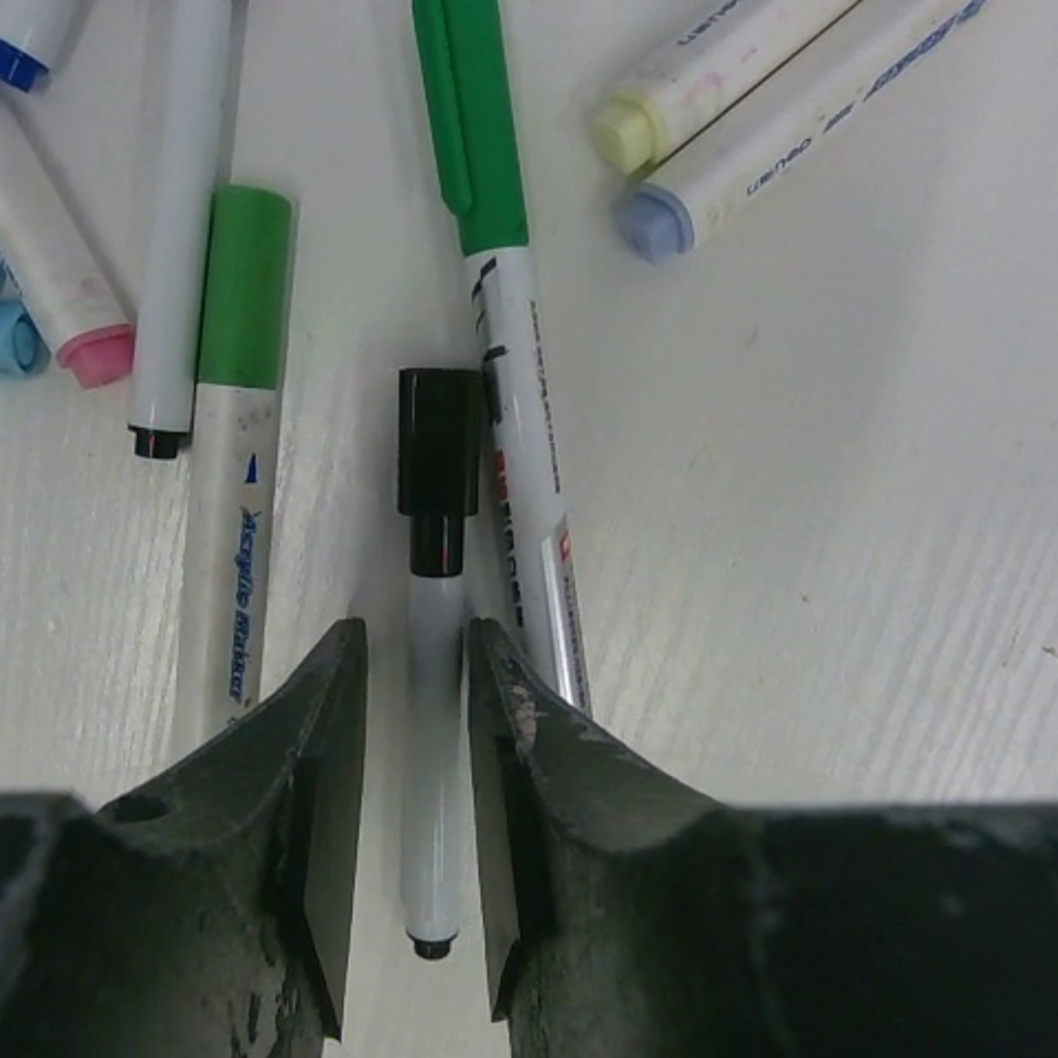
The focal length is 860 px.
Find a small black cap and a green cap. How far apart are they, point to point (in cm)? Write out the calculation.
Small black cap: at (153, 441), depth ~ 13.6 cm
Green cap: at (250, 236), depth ~ 13.1 cm
Difference in the image plane ~ 3.5 cm
Depth difference = 13.6 - 13.1 = 0.5 cm
Distance = sqrt(difference in the image plane**2 + depth difference**2) = sqrt(3.5**2 + 0.5**2) = 3.5 cm
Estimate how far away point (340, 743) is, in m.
0.102
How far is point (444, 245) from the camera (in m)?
0.139
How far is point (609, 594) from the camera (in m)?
0.149
